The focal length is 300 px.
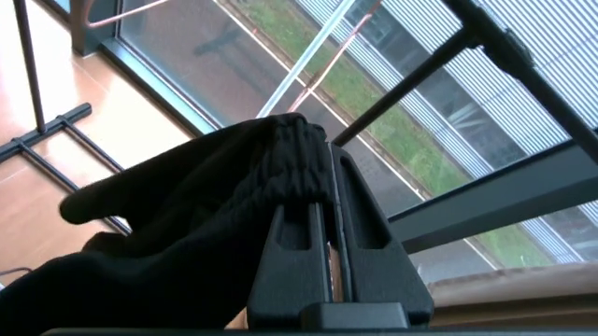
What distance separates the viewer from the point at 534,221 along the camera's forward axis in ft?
3.16

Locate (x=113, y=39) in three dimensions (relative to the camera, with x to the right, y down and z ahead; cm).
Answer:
(-81.4, -57.4, 133.3)

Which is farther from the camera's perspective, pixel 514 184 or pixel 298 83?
pixel 298 83

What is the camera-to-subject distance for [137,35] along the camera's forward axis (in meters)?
1.31

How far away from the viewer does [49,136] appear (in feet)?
3.68

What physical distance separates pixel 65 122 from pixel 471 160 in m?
1.46

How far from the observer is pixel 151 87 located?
4.381 ft

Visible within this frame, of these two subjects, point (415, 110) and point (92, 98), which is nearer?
point (415, 110)

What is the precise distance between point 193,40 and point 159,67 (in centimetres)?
29.3

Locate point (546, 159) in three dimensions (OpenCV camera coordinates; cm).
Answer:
(70.1, -2.8, 84.4)

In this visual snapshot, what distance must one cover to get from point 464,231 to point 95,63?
1585mm

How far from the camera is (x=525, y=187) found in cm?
83.6

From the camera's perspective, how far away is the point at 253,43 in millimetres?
1077

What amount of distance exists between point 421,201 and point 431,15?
677mm

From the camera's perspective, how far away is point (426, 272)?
53.36 inches

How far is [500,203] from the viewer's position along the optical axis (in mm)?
864

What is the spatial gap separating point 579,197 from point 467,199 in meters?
0.29

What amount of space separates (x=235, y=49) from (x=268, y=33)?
0.548ft

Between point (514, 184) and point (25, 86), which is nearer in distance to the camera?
point (514, 184)

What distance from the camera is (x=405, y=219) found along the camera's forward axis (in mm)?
1218

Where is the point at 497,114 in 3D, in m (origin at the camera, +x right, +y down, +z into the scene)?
(0.571, -0.155, 0.856)
